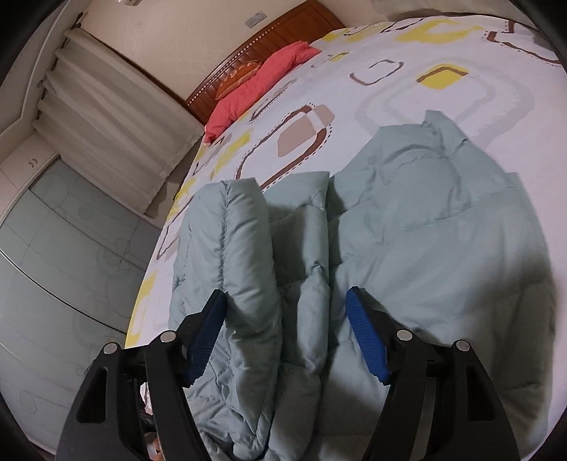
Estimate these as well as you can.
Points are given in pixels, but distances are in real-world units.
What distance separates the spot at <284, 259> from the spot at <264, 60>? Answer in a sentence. The Euclidean distance from the spot at <284, 259> to the spot at <264, 60> measures 170.5 centimetres.
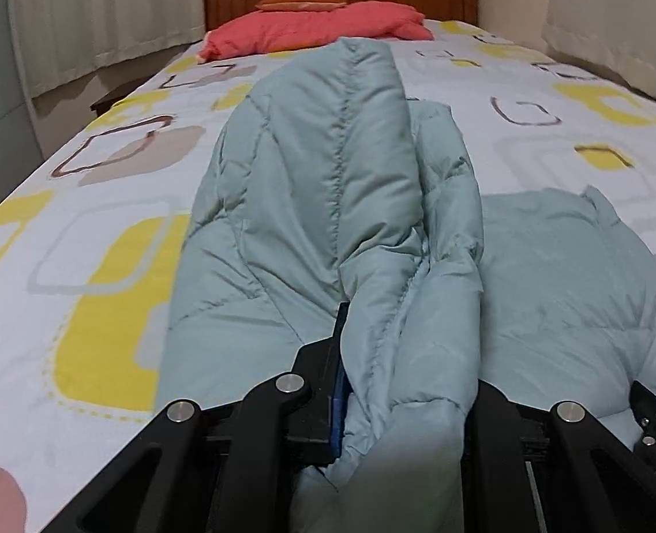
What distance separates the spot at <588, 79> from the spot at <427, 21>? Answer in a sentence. The Euclidean distance from the spot at <588, 79> to the spot at <427, 21> measures 99.7 centimetres.
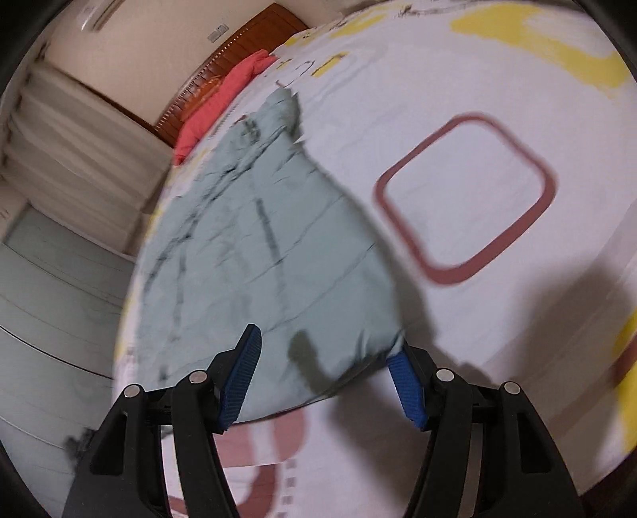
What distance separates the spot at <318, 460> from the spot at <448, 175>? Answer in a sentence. The Euclidean distance from the spot at <318, 460> to the spot at <448, 175> measures 16.3 centimetres.
